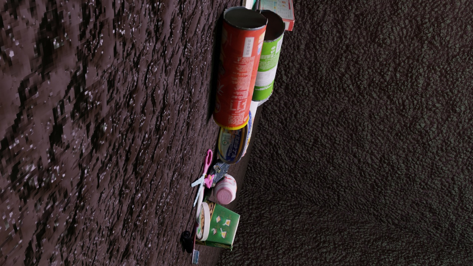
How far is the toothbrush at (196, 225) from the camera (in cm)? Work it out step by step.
Edges: (200, 183), (194, 264)
Actual size parallel to the image plane ~ 17.7 cm
Apparent size = sqrt((200 - 194)**2 + (264 - 183)**2) = 81 px
Focal length ~ 340 px
Depth = focal length * actual size / apparent size = 340 * 17.7 / 81 = 74.3 cm
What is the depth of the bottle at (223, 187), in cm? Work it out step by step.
Edges: (226, 174), (226, 204)
Actual size parallel to the image plane ~ 8.2 cm
Apparent size = 204 - 174 = 30 px
Depth = focal length * actual size / apparent size = 340 * 8.2 / 30 = 92.9 cm
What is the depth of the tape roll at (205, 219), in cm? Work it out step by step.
Edges: (206, 202), (202, 241)
Actual size parallel to the image plane ~ 8.8 cm
Apparent size = sqrt((206 - 202)**2 + (241 - 202)**2) = 39 px
Depth = focal length * actual size / apparent size = 340 * 8.8 / 39 = 76.7 cm
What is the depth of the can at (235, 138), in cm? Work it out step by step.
Edges: (250, 111), (223, 162)
Actual size parallel to the image plane ~ 14.2 cm
Apparent size = sqrt((250 - 223)**2 + (162 - 111)**2) = 58 px
Depth = focal length * actual size / apparent size = 340 * 14.2 / 58 = 83.2 cm
